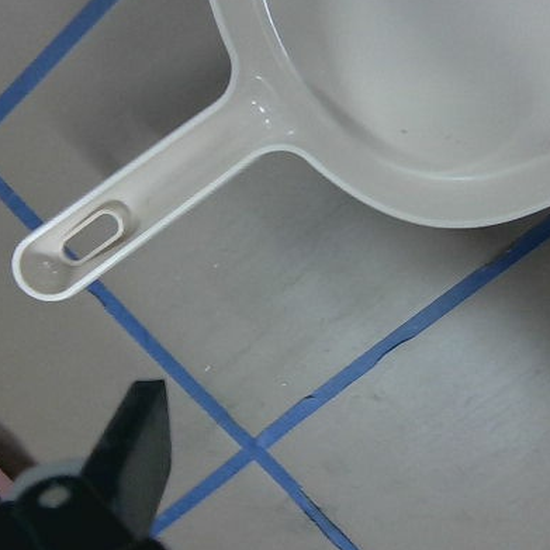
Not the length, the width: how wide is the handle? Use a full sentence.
The handle is approximately 3.0 cm in width.
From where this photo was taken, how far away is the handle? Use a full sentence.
The camera is separated from the handle by 29.1 cm.
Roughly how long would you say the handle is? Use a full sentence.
The longest side of the handle is approximately 12.8 cm.
